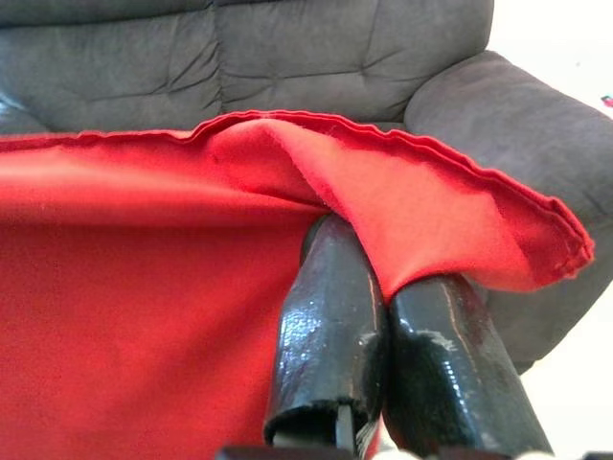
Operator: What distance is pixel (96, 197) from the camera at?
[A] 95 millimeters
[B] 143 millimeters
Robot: A
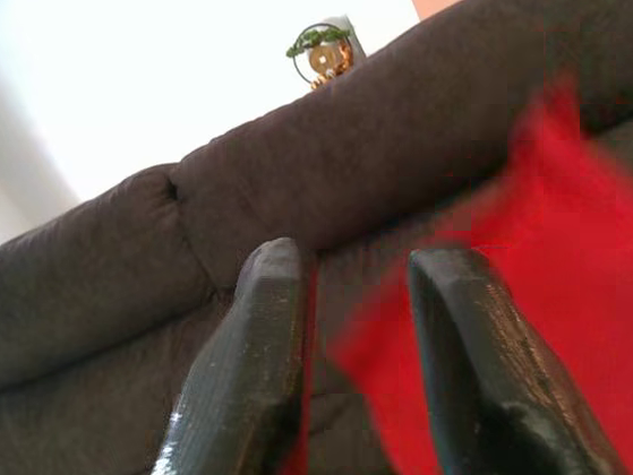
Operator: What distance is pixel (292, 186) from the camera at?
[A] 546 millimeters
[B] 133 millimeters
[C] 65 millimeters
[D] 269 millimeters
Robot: A
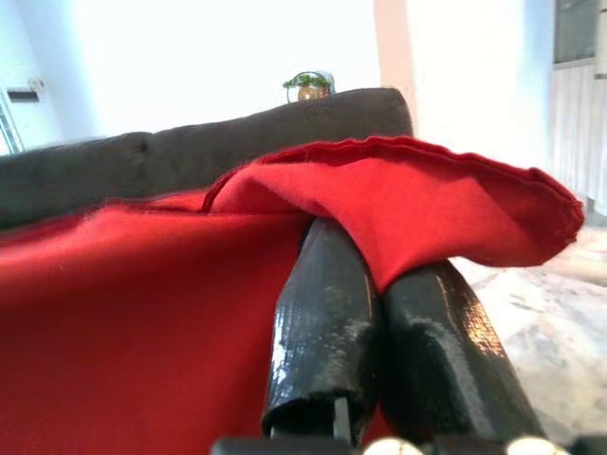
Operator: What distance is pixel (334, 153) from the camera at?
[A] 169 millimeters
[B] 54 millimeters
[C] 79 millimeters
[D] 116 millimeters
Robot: C
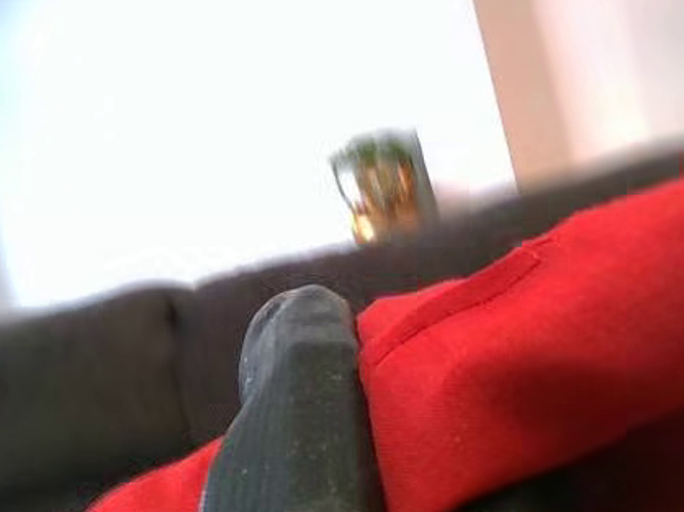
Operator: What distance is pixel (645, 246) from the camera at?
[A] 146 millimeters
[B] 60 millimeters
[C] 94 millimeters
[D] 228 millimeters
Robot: B
